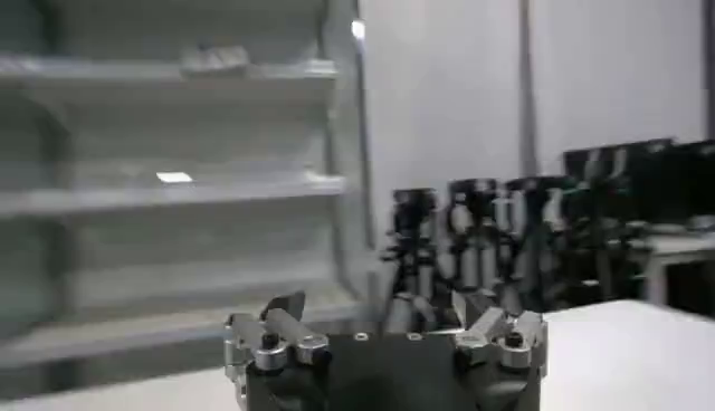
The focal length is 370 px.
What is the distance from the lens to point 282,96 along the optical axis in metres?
1.28

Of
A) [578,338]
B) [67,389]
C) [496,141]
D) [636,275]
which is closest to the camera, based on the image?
[578,338]

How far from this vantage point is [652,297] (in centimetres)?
141.0

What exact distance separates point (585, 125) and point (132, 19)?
217.1 cm

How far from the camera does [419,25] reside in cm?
173.0

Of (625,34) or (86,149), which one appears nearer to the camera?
(86,149)

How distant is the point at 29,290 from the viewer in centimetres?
105.4

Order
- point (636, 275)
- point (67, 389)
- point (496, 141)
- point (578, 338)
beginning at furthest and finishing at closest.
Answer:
point (496, 141) > point (636, 275) > point (67, 389) > point (578, 338)

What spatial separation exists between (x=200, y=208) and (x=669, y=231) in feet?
6.81

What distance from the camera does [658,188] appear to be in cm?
152.7

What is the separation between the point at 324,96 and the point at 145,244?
814 millimetres

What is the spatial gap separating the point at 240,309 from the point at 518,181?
114.4 centimetres

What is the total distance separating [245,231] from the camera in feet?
4.47

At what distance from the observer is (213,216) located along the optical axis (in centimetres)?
133.6

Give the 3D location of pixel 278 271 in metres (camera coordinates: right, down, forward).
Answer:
(-0.301, 0.233, 1.391)

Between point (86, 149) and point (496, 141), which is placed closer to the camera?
point (86, 149)

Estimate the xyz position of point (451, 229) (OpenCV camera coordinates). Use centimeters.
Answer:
(32.9, 6.9, 130.2)

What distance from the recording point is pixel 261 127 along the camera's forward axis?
140.9 centimetres

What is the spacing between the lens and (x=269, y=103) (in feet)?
4.48

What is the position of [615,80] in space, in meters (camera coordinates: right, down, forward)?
(1.442, -0.726, 2.054)

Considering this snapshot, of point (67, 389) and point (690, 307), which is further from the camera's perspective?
point (690, 307)

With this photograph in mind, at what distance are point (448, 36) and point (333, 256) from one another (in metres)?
1.20

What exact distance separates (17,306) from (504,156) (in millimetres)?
1971
